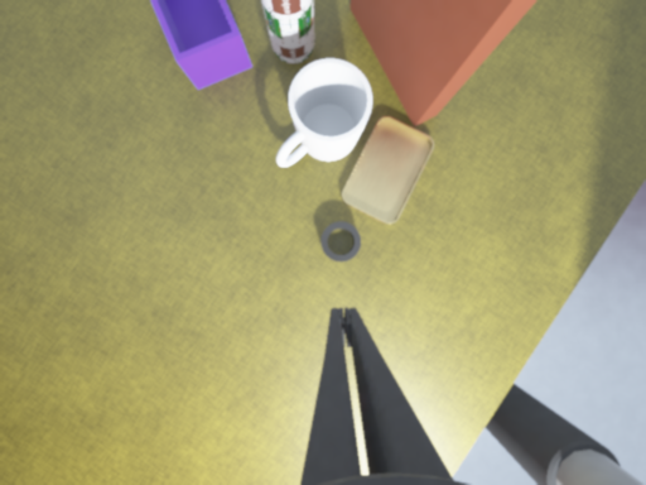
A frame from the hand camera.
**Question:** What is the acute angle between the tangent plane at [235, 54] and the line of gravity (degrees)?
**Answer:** 0

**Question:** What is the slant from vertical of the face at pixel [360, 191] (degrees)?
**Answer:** 90

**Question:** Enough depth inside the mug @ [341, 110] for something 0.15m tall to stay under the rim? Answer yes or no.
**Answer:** no

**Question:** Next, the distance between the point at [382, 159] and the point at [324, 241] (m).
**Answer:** 0.13

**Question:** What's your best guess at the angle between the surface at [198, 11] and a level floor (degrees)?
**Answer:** 0

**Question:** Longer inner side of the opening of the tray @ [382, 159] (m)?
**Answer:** 0.11

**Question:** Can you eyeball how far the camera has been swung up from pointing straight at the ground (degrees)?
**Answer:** 1

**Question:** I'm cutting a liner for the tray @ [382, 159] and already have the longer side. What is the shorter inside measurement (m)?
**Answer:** 0.07

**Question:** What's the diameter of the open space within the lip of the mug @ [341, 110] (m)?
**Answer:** 0.07

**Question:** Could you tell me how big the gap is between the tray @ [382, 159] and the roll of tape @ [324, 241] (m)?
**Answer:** 0.02

